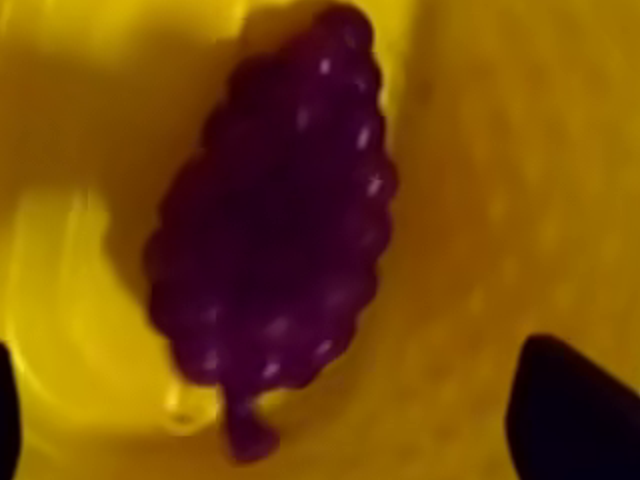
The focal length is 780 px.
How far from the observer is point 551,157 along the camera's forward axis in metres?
0.21

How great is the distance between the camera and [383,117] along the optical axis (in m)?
0.24

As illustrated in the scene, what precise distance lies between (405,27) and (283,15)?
41 millimetres

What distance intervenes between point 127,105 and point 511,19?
4.79 inches

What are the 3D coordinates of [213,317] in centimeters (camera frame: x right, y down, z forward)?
(-3.2, 2.3, 23.3)

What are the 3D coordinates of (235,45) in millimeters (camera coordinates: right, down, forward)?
(-26, -62, 239)

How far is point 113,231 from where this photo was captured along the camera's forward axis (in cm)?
24.7

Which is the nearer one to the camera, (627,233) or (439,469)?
(627,233)

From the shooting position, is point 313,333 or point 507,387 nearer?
point 507,387

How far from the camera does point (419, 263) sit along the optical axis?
0.26m

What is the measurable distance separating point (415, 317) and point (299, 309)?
4.2cm

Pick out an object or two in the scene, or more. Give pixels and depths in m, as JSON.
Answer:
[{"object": "grapes", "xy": [275, 239], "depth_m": 0.234}]

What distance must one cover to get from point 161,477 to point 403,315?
101 millimetres

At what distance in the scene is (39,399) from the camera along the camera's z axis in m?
0.25

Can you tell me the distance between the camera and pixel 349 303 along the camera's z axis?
0.24m

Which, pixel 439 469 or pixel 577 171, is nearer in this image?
pixel 577 171

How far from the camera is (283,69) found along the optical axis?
23.0 cm

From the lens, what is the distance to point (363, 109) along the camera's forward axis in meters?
0.24
